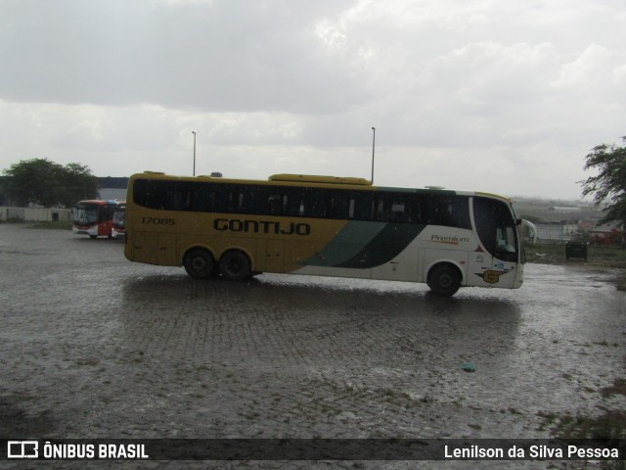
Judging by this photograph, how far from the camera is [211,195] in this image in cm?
1889

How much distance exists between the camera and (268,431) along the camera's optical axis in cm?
591

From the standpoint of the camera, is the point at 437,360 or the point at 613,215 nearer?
the point at 437,360

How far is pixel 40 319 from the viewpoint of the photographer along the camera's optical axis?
11.4m

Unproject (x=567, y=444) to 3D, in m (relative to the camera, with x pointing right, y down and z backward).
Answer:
(2.40, 1.96, -5.90)

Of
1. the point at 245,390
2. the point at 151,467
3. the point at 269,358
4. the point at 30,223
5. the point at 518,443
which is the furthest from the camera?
the point at 30,223

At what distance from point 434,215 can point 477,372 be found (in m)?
9.42

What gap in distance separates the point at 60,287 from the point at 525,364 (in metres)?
11.8

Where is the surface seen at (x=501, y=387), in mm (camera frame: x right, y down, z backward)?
(2380, 1923, -7926)

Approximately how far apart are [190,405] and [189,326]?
4.81m

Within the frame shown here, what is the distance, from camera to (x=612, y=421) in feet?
21.7

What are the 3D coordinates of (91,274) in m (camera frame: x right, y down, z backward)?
(-6.83, 1.22, -19.33)

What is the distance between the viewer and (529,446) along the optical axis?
5.83m

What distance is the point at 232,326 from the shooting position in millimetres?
11461

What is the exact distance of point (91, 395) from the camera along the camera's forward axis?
6812 mm

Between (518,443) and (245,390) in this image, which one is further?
(245,390)

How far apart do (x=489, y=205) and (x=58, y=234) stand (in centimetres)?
3794

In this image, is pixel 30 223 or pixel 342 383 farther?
pixel 30 223

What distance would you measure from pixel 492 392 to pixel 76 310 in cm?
842

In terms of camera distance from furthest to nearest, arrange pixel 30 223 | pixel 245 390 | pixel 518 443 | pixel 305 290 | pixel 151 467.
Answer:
pixel 30 223, pixel 305 290, pixel 245 390, pixel 518 443, pixel 151 467

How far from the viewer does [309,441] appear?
570cm

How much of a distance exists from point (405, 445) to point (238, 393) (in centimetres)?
220

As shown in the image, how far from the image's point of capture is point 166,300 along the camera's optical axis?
47.6 feet
